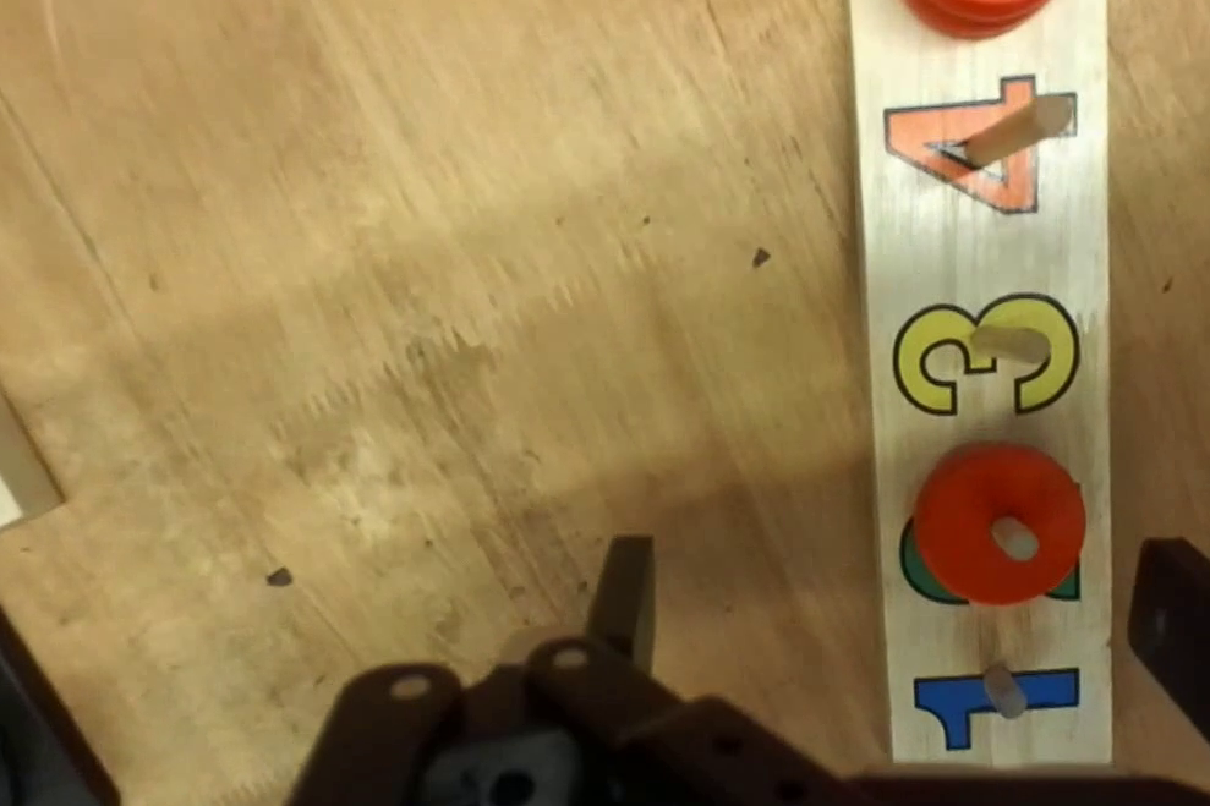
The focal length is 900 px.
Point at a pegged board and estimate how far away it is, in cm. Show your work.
Pixel: (983, 236)
Edge pixels: (871, 383), (1107, 379)
Size in pixels = sqrt((1107 - 871)**2 + (383 - 379)**2) = 236 px
True size ~ 5.5 cm
Distance = focal length * true size / size in pixels = 900 * 5.5 / 236 = 21.0 cm
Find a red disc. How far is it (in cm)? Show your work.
Pixel: (994, 481)
Edge pixels: (914, 524), (1085, 524)
Size in pixels = 1085 - 914 = 171 px
True size ~ 3.6 cm
Distance = focal length * true size / size in pixels = 900 * 3.6 / 171 = 18.9 cm
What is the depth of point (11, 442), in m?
0.213
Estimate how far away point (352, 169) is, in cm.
20.7
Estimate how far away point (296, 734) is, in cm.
23.1
